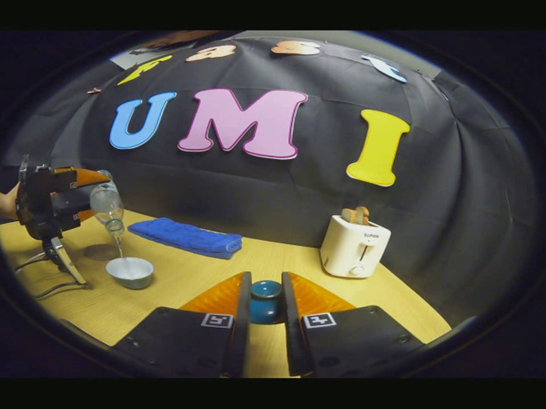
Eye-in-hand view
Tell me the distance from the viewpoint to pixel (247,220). Depth: 24.1 in.
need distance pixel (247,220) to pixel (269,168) Best guess: 8.3 in.
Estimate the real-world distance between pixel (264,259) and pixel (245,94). That's roughly 25.3 in.
